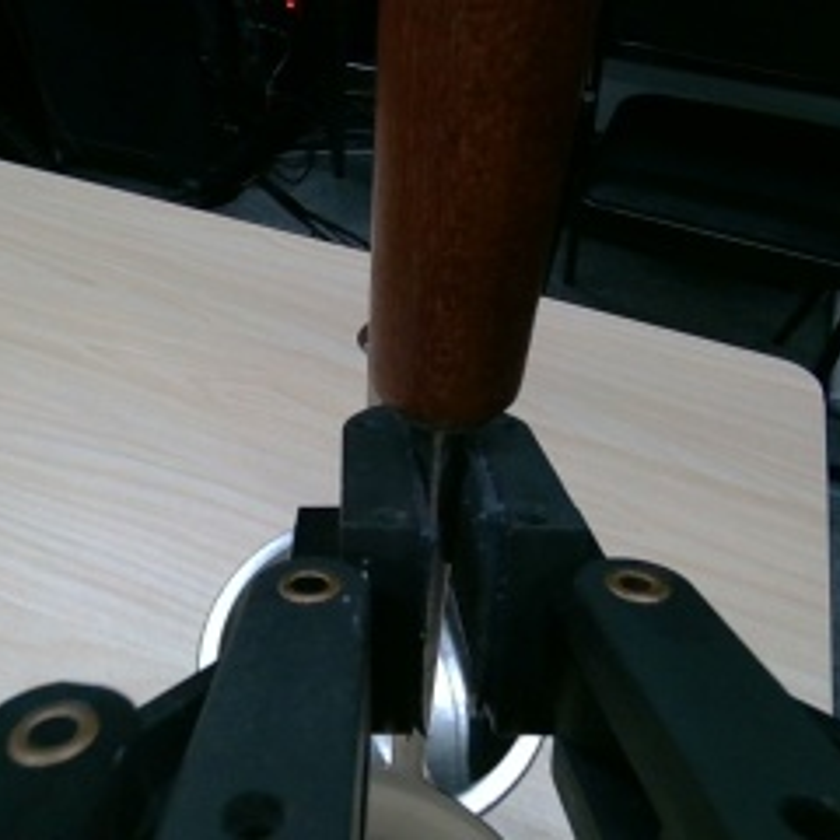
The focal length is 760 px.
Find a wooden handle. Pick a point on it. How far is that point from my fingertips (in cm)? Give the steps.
Where the fingertips would meet: pixel (422, 463), depth ≈ 11.2 cm
Wooden handle: pixel (484, 61), depth ≈ 6.7 cm
Forward = object depth − fingertip depth = 6.7 − 11.2 = -4.5 cm
Right of the fingertips ≈ 0.2 cm
Down from the fingertips ≈ -3.8 cm
Distance = √(forward² + right² + down²) = √((-4.5)² + 0.2² + (-3.8)²) = 5.9 cm
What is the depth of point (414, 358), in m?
0.09
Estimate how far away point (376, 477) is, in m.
0.09
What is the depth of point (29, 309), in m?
0.49
